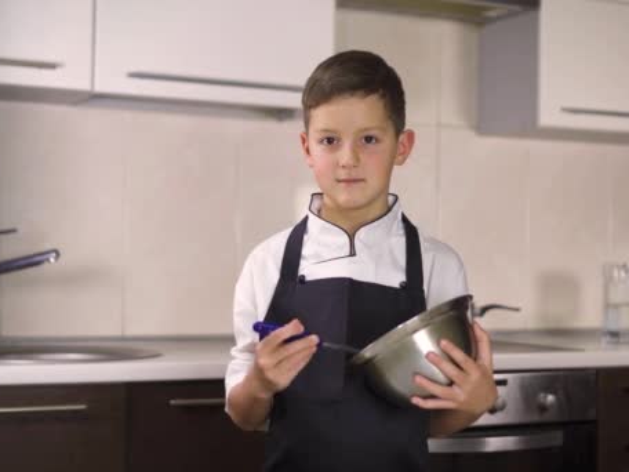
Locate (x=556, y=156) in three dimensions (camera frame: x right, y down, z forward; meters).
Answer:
(0.70, -0.23, 3.18)

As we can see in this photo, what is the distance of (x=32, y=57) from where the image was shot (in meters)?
2.26

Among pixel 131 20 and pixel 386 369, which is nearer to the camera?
pixel 386 369

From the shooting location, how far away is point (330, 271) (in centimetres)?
165

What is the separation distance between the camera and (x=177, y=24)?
2.38 meters

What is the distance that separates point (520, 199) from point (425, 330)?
1816 mm

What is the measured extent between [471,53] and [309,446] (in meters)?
1.74

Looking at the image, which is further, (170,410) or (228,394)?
(170,410)

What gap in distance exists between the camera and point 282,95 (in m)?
2.48

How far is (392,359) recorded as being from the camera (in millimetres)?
1403

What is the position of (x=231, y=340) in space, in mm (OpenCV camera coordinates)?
(-204, 254, 2704)

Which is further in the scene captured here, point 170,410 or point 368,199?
point 170,410

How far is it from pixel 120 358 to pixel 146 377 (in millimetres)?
135

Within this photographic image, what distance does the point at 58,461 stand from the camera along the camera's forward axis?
6.78 feet

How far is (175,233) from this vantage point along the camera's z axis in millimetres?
2717

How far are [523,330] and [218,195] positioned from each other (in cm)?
99

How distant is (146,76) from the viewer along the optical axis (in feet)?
7.74

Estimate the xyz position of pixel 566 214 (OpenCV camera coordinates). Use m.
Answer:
(0.73, -0.06, 3.19)

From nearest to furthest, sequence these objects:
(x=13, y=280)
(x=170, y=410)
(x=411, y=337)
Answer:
(x=411, y=337) → (x=170, y=410) → (x=13, y=280)

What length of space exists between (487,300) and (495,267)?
0.32ft

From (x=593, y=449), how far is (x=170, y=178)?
119 cm

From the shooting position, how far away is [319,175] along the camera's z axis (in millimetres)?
1538

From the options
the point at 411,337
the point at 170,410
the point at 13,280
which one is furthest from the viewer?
the point at 13,280
